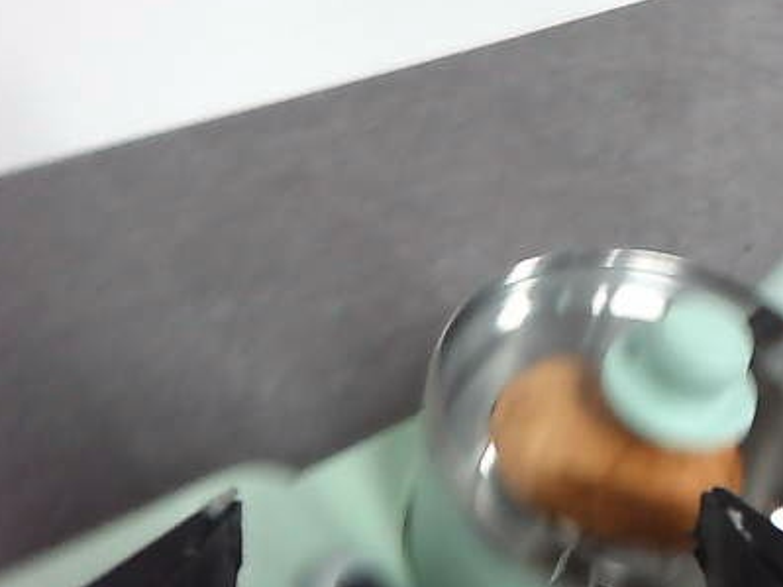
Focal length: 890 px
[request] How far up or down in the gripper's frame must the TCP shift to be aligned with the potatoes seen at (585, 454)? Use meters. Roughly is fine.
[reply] 0.08m down.
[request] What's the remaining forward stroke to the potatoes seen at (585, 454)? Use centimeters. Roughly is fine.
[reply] 15cm.
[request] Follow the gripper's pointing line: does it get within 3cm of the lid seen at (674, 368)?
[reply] No.
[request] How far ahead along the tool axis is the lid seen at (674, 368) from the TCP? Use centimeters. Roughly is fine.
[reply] 14cm.
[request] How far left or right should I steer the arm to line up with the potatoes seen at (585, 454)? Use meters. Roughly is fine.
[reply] 0.04m right.
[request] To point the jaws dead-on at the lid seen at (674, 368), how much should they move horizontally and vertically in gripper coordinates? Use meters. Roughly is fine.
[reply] 0.06m right; 0.04m down.
